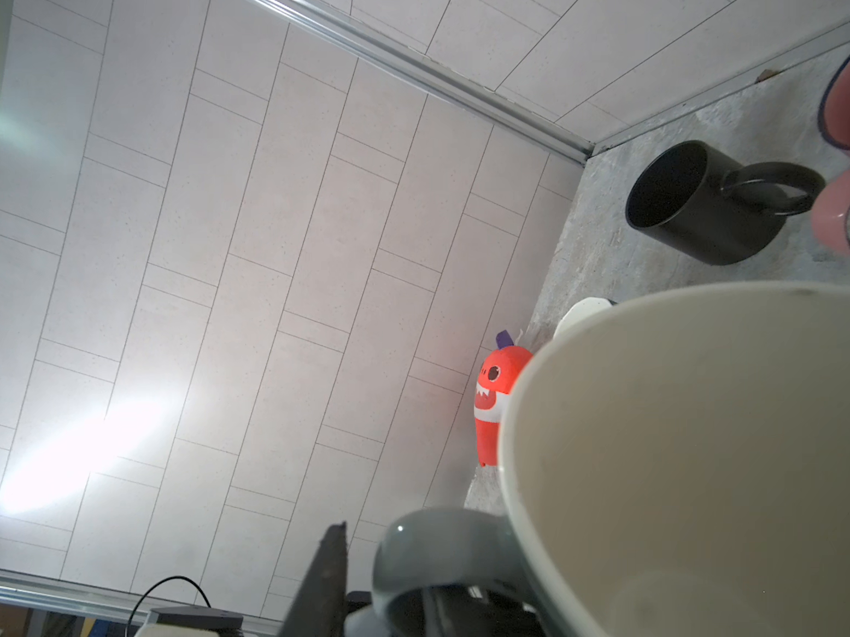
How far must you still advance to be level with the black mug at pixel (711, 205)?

Roughly 0.278m ahead of the tips.

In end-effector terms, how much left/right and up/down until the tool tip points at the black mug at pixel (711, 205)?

Move the gripper 0.289m right and 0.034m up.

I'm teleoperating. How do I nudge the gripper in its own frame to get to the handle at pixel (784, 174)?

0.308m right, 0.061m up and 0.245m forward in the hand's frame.

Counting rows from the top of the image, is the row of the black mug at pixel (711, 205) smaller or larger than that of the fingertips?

The row number is smaller for the black mug at pixel (711, 205).

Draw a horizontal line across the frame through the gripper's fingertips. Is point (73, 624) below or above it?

In the frame, point (73, 624) is below the gripper's fingertips.

